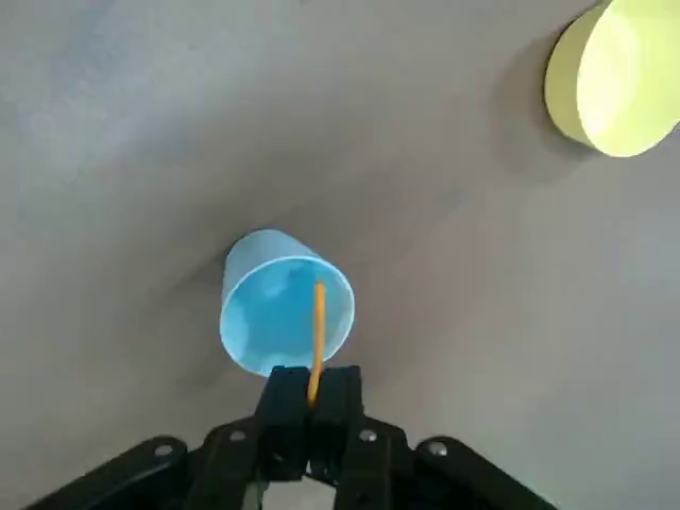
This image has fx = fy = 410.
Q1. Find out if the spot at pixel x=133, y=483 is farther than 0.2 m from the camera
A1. no

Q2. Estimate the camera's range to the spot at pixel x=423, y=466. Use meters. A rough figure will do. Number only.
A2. 0.10

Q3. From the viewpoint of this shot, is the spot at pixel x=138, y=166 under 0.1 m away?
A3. no

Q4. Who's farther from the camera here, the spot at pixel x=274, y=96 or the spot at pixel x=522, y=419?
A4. spot at pixel x=522, y=419

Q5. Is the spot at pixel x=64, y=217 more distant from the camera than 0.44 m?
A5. no

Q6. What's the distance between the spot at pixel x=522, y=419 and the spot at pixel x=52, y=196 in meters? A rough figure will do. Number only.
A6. 0.47

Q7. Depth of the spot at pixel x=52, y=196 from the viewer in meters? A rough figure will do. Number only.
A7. 0.24

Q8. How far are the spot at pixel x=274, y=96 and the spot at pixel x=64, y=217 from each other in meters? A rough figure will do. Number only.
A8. 0.15

